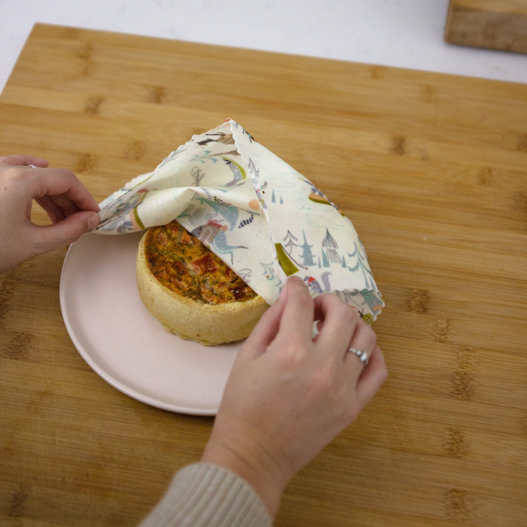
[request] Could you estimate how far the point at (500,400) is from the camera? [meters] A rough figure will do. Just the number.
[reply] 0.59
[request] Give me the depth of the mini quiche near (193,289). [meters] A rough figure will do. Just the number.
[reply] 0.57
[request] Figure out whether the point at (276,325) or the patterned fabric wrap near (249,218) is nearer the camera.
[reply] point at (276,325)
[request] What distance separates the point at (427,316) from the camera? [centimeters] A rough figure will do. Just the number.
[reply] 62
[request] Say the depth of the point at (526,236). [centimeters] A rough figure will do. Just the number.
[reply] 67
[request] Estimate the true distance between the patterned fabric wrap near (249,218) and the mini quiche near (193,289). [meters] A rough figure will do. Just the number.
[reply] 0.07
